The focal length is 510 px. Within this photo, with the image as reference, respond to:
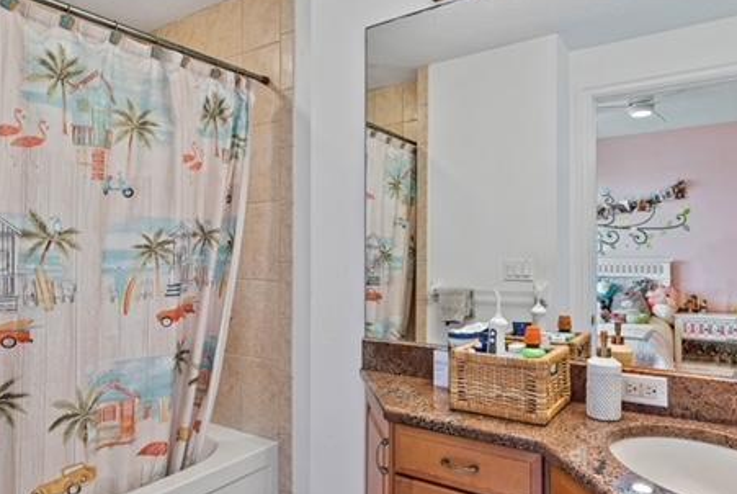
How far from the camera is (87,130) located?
5.50 ft

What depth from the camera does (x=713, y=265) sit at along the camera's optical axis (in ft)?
4.12

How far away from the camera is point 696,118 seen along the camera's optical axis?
1.30m

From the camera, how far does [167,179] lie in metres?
1.89

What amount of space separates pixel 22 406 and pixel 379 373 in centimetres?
106

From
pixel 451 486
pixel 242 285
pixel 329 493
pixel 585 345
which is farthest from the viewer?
pixel 242 285

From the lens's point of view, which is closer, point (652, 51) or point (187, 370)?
point (652, 51)

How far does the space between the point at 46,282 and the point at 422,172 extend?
1212mm

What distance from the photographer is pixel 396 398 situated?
4.69 ft

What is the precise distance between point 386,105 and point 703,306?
117cm

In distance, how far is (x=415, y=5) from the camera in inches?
68.7

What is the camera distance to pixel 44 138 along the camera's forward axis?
1581mm

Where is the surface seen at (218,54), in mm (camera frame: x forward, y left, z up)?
(2473, 692, 887)

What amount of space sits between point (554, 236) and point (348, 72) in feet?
3.10

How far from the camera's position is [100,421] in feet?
5.52

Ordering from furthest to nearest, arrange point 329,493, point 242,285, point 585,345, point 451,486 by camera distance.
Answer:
1. point 242,285
2. point 329,493
3. point 585,345
4. point 451,486

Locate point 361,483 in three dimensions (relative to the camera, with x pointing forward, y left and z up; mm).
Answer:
(1747, 21, -831)

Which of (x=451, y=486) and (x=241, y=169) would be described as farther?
(x=241, y=169)

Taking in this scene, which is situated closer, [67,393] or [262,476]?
[67,393]

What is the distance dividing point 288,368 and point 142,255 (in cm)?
71

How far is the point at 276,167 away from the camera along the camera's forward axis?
2205 mm

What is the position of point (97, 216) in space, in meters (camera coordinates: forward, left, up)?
(1.69, 0.86, 0.09)

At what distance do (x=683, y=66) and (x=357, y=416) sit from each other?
1.46 m
